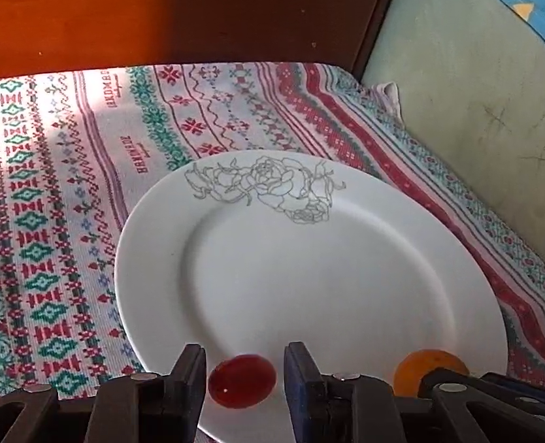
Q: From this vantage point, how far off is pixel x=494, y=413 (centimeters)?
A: Approximately 8cm.
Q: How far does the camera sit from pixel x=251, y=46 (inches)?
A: Around 15in.
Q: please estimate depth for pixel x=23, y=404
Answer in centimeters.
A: 8cm.
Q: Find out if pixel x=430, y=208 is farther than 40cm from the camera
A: nope
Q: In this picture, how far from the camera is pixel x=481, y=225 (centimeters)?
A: 31cm.
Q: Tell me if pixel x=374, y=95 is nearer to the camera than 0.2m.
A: nope
